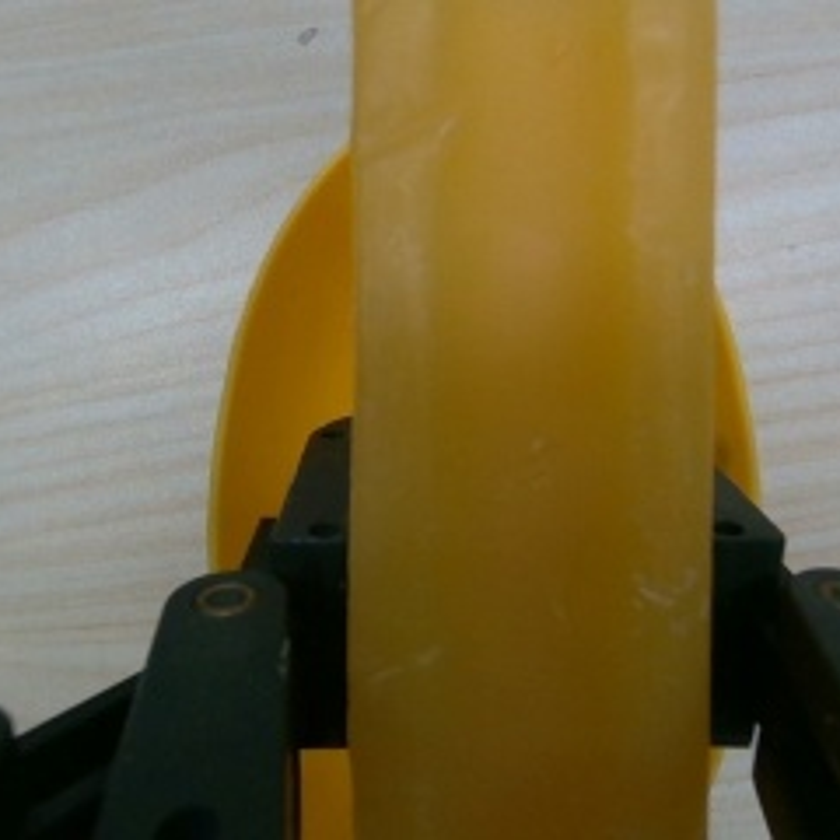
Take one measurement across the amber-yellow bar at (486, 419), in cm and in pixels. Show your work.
True span ≈ 3.1 cm
Edge pixels: (358, 419), (708, 419)
Span in the image = 708 − 358 = 350 px
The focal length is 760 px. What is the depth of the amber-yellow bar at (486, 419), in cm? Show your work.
Depth = focal length × true span / span in the image = 760 × 3.1 / 350 = 6.7 cm
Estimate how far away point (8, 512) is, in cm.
16.3
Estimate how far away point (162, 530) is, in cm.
16.3
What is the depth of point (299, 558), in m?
0.082
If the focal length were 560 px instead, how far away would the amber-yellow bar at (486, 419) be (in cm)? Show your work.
Depth = focal length × true span / span in the image = 560 × 3.1 / 350 = 5.0 cm
